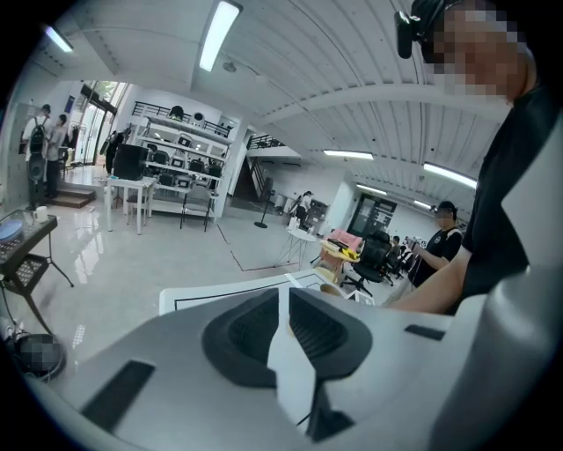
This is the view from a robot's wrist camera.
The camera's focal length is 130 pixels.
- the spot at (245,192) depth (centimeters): 568.7
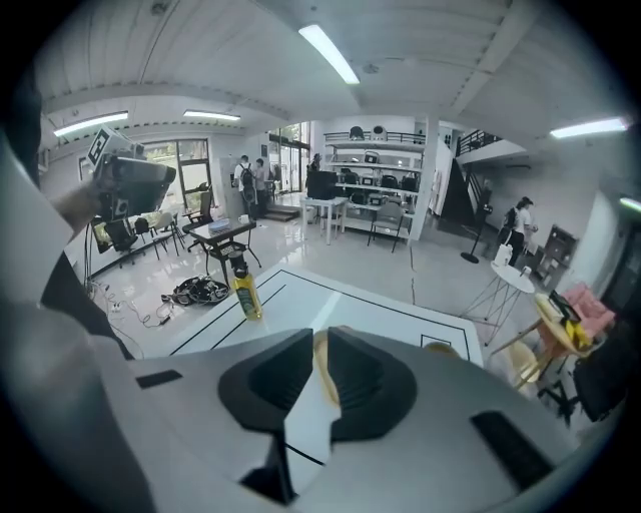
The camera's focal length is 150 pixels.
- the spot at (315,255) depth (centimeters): 244.4
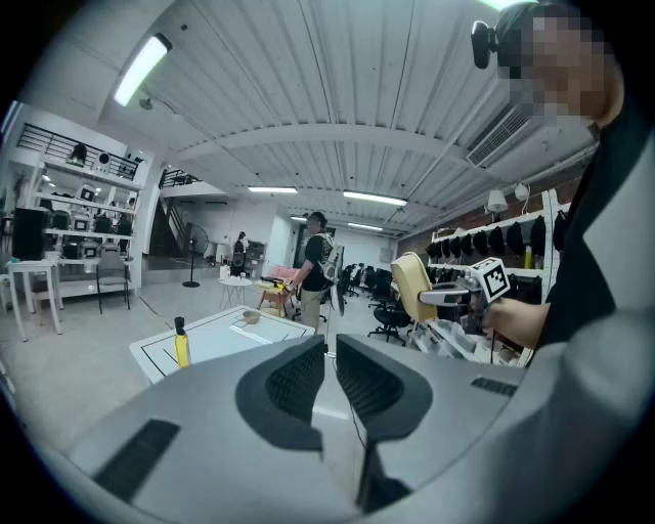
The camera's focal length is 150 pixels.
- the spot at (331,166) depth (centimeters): 259.1
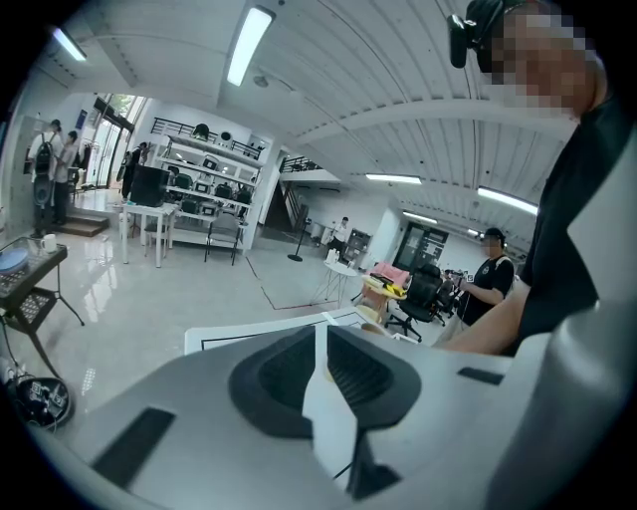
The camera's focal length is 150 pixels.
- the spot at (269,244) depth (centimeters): 389.1
